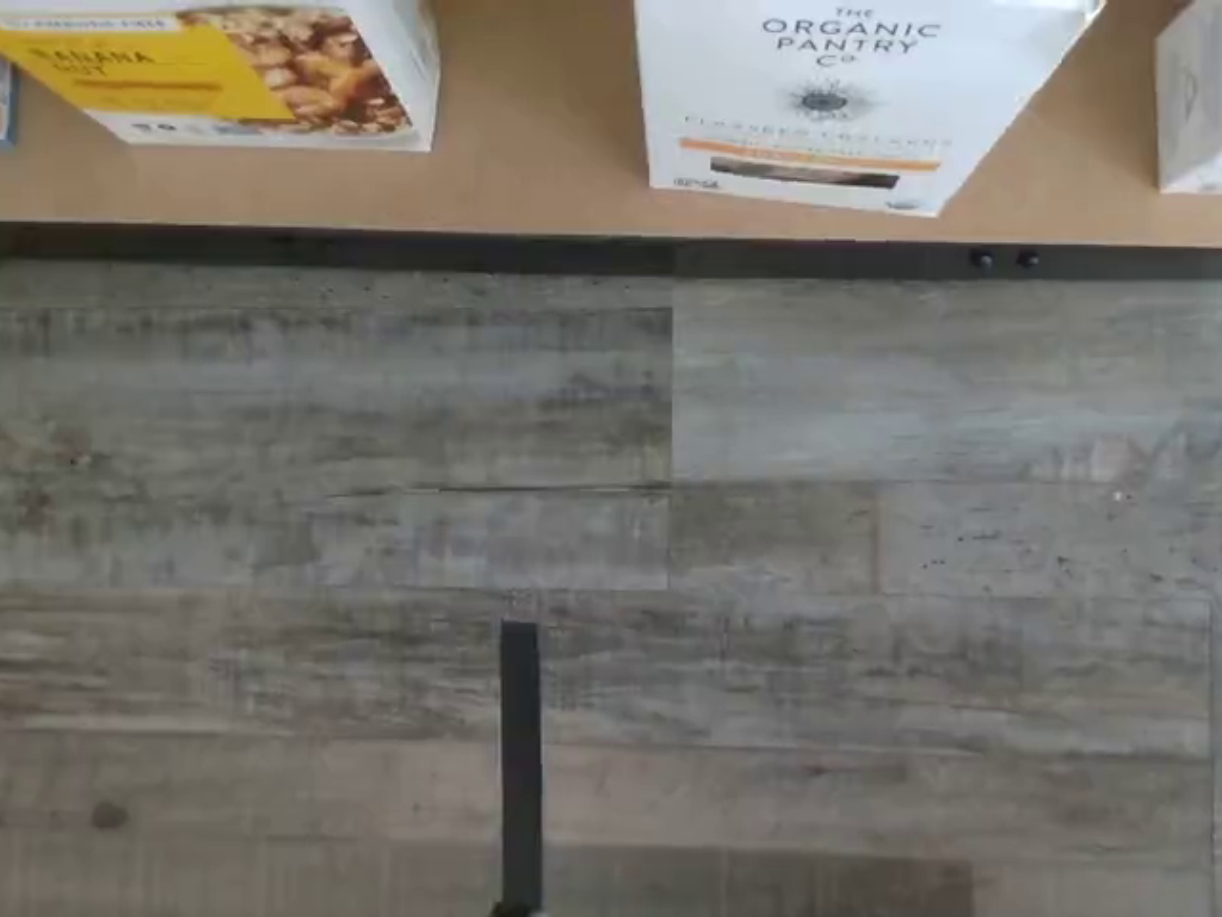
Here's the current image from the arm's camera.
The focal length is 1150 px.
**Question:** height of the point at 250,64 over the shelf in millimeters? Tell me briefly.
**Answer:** Measured up from the shelf, the point at 250,64 is at 95 millimetres.

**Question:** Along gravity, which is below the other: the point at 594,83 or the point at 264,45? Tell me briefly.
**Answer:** The one that's lower is the point at 594,83.

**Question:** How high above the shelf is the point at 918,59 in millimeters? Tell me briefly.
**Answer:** Relative to the shelf, the height of the point at 918,59 is 147 millimetres.

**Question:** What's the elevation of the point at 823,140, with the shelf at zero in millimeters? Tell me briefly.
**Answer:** Relative to the shelf, the height of the point at 823,140 is 82 millimetres.

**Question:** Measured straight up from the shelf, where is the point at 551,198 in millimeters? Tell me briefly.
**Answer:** Measured up from the shelf, the point at 551,198 is at 0 millimetres.

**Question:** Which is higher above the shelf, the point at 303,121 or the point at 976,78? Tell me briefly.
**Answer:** Of the point at 303,121 and the point at 976,78, the point at 976,78 is higher.

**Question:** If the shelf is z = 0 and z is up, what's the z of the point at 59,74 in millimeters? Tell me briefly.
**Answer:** Measured up from the shelf, the point at 59,74 is at 84 millimetres.

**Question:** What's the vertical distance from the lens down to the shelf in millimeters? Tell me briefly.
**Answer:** The lens's height over the shelf is 479 millimetres.

